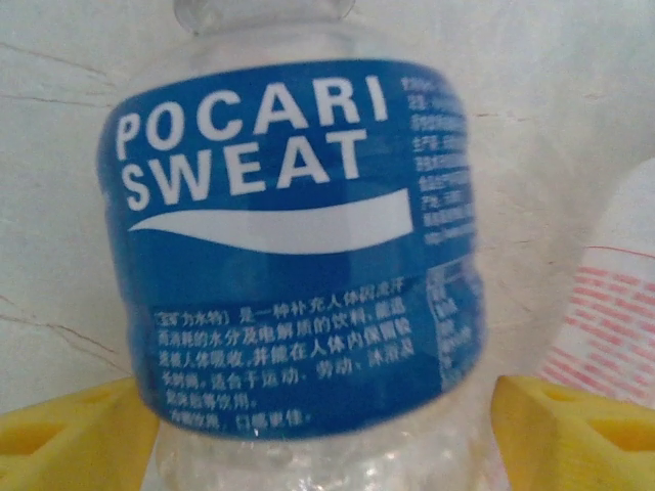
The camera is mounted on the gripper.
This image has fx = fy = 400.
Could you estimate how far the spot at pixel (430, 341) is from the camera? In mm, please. 69 millimeters.
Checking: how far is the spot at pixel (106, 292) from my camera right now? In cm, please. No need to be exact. 10 centimeters.
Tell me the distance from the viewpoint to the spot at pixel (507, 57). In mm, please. 123 millimeters.
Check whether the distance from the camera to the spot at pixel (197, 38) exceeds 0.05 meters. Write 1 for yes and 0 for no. 1
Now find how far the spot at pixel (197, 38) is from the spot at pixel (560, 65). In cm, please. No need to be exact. 11 centimeters.
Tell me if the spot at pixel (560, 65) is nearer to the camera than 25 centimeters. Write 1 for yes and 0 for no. 1
